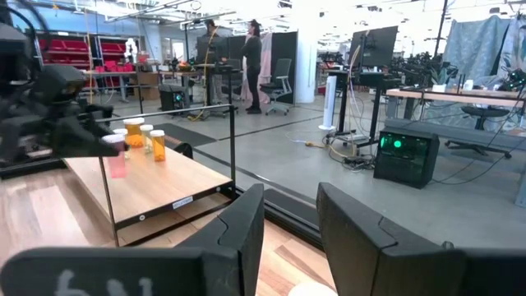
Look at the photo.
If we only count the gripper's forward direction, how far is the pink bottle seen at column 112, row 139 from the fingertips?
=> 28.4 centimetres
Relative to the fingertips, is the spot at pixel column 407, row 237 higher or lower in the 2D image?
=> lower
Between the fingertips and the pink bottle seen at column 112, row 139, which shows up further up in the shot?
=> the pink bottle seen at column 112, row 139
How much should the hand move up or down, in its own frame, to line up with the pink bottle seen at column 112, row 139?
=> 7.0 centimetres down
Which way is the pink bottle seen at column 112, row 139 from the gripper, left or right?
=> left
